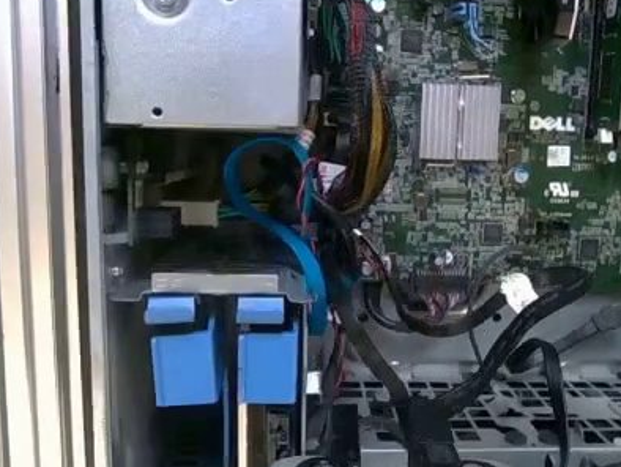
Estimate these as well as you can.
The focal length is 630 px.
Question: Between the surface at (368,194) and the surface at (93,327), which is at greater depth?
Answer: The surface at (368,194).

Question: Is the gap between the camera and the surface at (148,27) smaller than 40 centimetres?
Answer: Yes.

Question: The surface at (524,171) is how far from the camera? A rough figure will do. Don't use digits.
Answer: Thirty-four centimetres.

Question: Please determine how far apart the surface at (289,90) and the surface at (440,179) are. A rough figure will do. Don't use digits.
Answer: Seventeen centimetres.

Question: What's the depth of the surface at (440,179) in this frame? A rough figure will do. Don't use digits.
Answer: Thirty-five centimetres.

